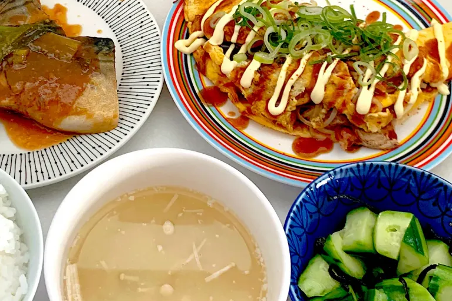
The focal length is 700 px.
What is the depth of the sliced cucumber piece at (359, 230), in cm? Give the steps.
Edge pixels: (359, 207), (359, 252)
Actual span ≈ 2.4 cm
Apparent span = 252 − 207 = 45 px
Depth = focal length × actual span ÷ apparent span = 700 × 2.4 ÷ 45 = 37.3 cm
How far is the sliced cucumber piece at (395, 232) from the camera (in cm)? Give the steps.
Edge pixels: (397, 211), (381, 255)
Actual span ≈ 2.5 cm
Apparent span = √((397 − 381)² + (255 − 211)²) = 47 px
Depth = focal length × actual span ÷ apparent span = 700 × 2.5 ÷ 47 = 37.2 cm
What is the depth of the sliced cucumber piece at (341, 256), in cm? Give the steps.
Edge pixels: (329, 235), (360, 279)
Actual span ≈ 2.9 cm
Apparent span = √((360 − 329)² + (279 − 235)²) = 54 px
Depth = focal length × actual span ÷ apparent span = 700 × 2.9 ÷ 54 = 37.6 cm
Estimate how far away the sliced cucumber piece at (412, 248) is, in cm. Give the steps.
Edge pixels: (413, 215), (406, 273)
Actual span ≈ 3.1 cm
Apparent span = √((413 − 406)² + (273 − 215)²) = 58 px
Depth = focal length × actual span ÷ apparent span = 700 × 3.1 ÷ 58 = 37.4 cm
